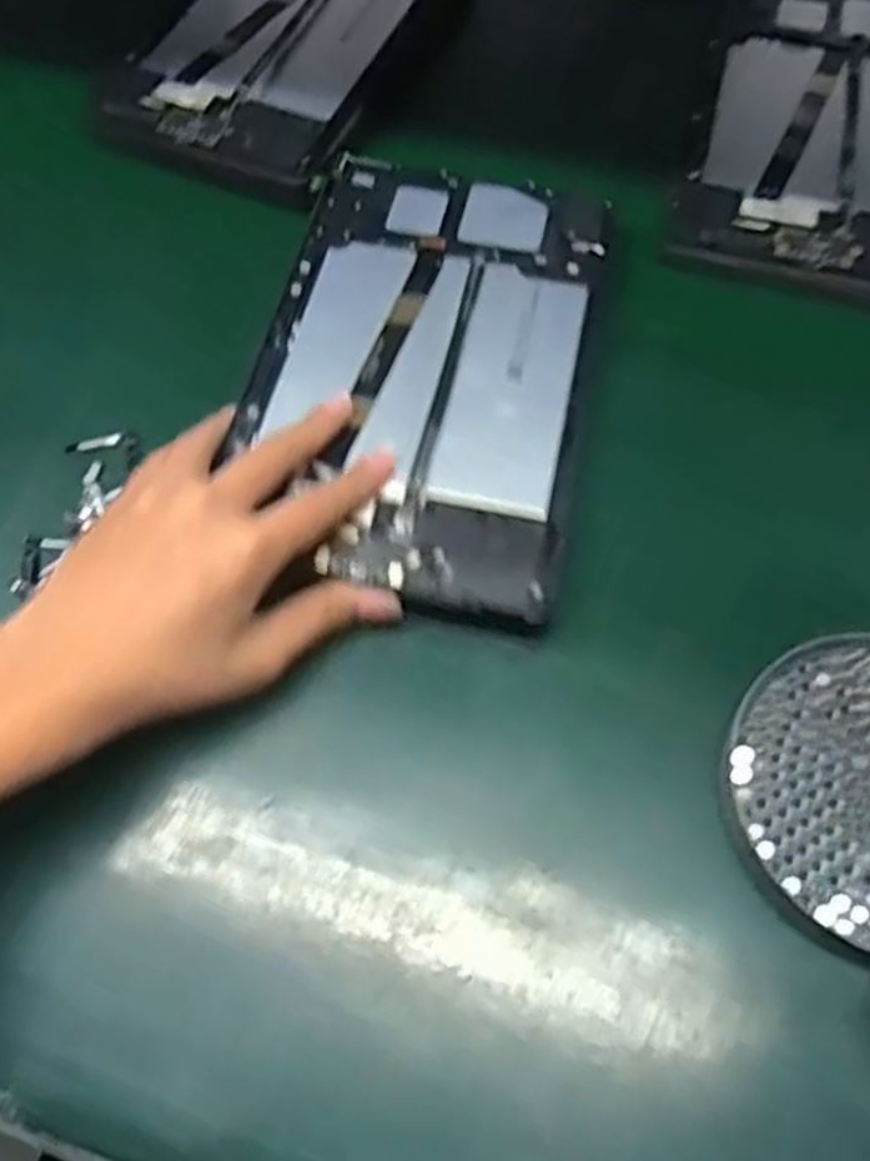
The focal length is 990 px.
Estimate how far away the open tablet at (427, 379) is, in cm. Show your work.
Opposite edges: (485, 181), (413, 609)
True size ≈ 20.2 cm
Size in the image = sqrt((485 - 413)^2 + (609 - 181)^2) = 434 px
Distance = focal length * true size / size in the image = 990 * 20.2 / 434 = 46.1 cm
